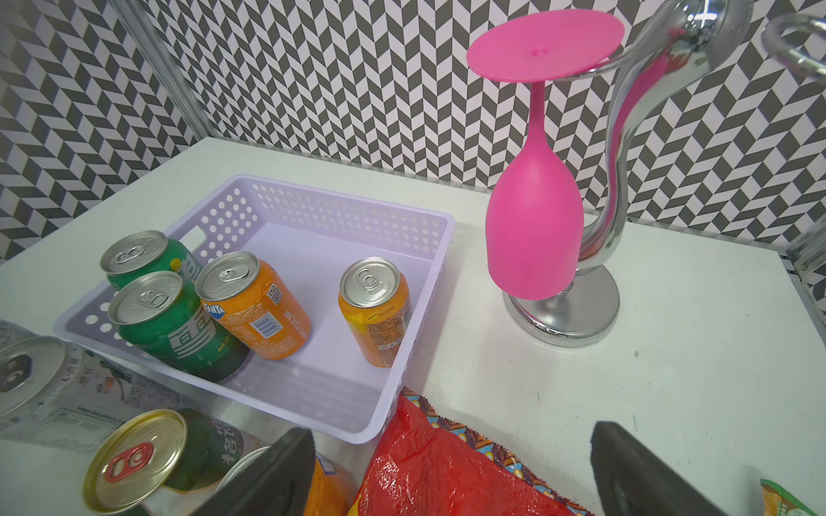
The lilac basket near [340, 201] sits 341 mm from the gripper's fingertips.
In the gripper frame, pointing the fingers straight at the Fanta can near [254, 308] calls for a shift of 169 mm to the left and 64 mm down.
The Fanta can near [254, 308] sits 241 mm from the gripper's fingertips.
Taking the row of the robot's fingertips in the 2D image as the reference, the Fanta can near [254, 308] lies above it.
